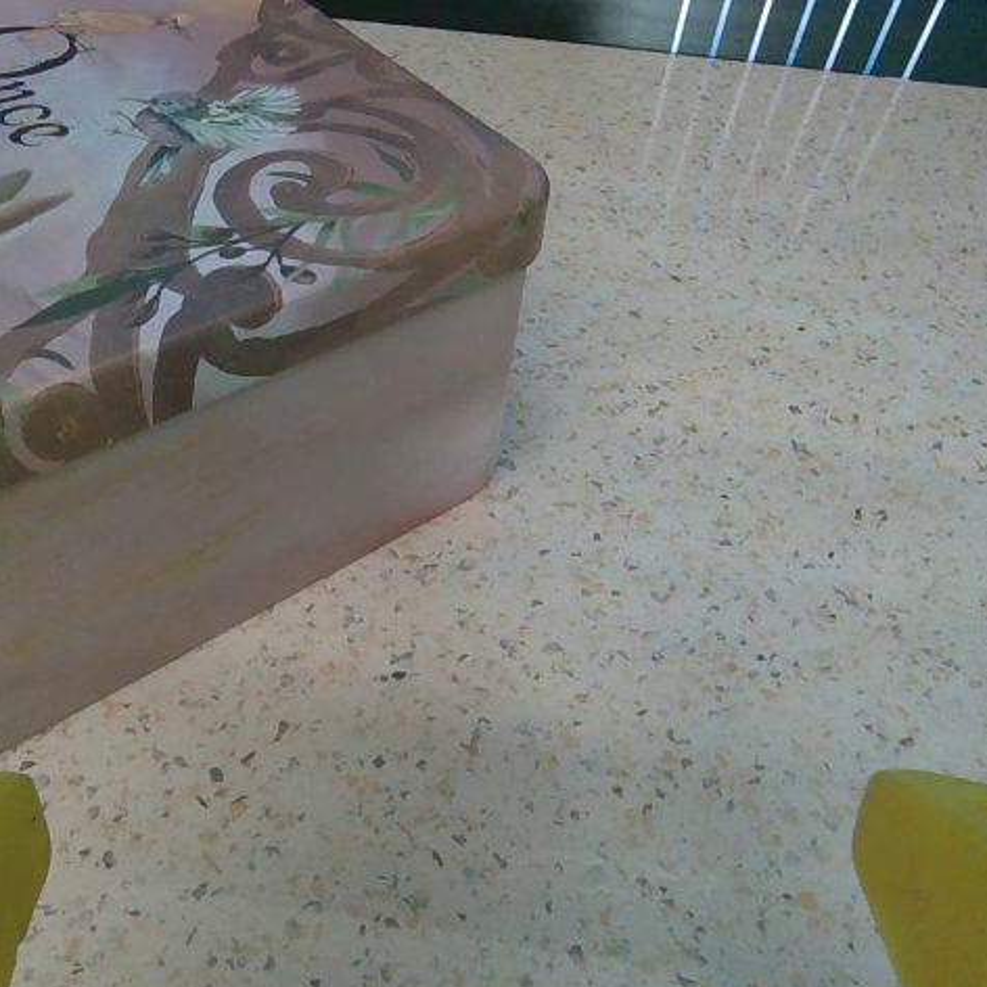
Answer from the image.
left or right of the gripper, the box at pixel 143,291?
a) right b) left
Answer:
b)
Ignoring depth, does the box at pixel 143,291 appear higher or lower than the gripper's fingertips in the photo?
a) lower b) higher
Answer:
b)
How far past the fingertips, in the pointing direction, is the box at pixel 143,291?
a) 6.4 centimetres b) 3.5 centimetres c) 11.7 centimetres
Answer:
a)
